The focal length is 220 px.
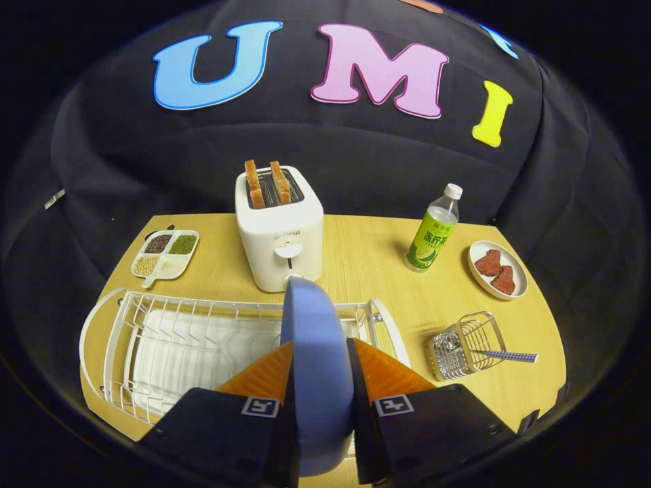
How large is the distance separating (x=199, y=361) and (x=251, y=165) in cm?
34.1

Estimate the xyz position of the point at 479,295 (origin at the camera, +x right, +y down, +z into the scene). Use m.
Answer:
(0.337, 0.124, 0.389)

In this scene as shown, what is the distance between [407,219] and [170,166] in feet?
2.18

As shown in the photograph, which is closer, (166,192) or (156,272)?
(156,272)

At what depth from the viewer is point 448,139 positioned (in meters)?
0.49

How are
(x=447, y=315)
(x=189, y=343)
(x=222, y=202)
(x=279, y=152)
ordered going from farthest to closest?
(x=222, y=202) → (x=279, y=152) → (x=447, y=315) → (x=189, y=343)

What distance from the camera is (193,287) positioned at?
1.162 ft

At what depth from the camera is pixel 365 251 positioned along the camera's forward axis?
47.2cm

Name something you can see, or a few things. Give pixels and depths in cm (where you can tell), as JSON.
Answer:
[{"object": "small wire basket", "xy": [467, 346]}, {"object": "green-labelled bottle", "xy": [434, 230], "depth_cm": 35.6}, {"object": "white wire dish rack", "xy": [179, 346]}, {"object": "white toaster", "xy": [281, 230], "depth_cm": 27.5}, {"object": "spoon", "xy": [508, 355]}, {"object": "wooden table", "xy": [363, 257], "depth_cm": 45.6}]

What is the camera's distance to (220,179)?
0.50 metres

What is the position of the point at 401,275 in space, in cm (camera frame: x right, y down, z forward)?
(15.4, 7.2, 42.6)

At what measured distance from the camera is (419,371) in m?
0.27

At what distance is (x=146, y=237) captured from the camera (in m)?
0.45

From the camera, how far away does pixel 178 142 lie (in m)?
0.40

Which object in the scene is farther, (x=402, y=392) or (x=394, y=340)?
(x=394, y=340)

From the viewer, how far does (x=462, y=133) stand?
478 mm

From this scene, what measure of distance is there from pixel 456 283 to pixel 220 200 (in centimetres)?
63.1

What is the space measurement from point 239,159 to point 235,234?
0.21 meters
